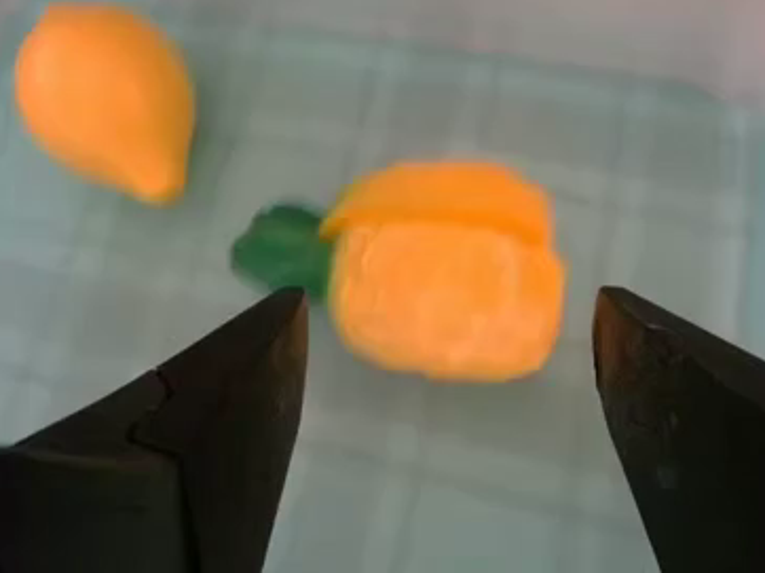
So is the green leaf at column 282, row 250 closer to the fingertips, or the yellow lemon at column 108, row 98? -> The green leaf
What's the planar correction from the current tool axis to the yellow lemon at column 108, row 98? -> Left 0.080 m, then up 0.022 m
